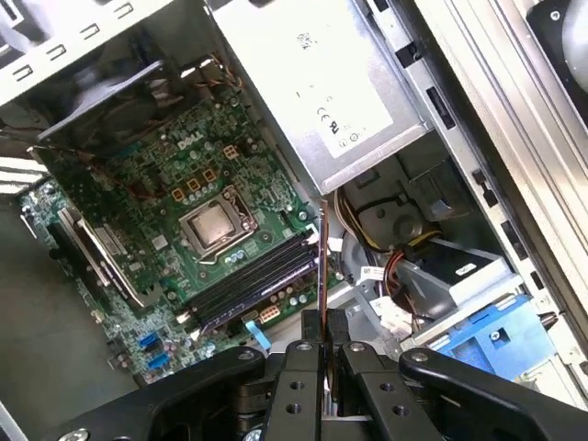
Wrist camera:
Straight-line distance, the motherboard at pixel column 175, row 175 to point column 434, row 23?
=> 10.4 inches
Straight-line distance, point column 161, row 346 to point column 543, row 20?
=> 20.4 inches
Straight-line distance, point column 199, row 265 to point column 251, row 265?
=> 2.1 inches
